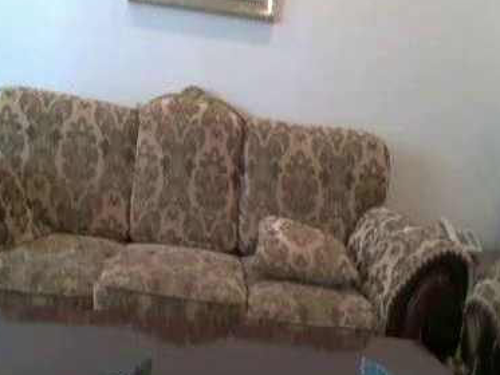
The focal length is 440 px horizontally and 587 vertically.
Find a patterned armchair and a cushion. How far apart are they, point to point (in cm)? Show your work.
Patterned armchair: at (148, 198), depth ≈ 218.1 cm
Cushion: at (192, 133), depth ≈ 219.8 cm
Difference across the image ≈ 33.2 cm
Depth difference = 219.8 - 218.1 = 1.7 cm
Total distance = sqrt(difference across the image^2 + depth difference^2) = sqrt(33.2^2 + 1.7^2) = 33.2 cm
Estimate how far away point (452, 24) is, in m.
2.45
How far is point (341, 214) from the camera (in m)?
2.20
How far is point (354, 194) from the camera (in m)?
2.21
